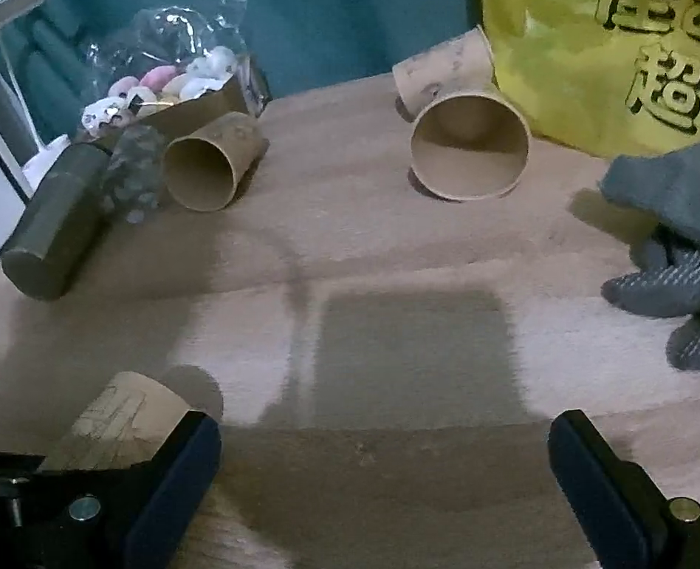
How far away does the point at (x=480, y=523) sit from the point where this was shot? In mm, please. 144 mm.
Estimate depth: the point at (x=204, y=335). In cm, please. 27 cm.
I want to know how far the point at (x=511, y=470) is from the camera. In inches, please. 6 in.
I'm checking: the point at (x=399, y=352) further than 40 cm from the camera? No.
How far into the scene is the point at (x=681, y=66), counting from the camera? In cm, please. 20 cm.
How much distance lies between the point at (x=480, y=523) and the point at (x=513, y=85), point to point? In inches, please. 12 in.
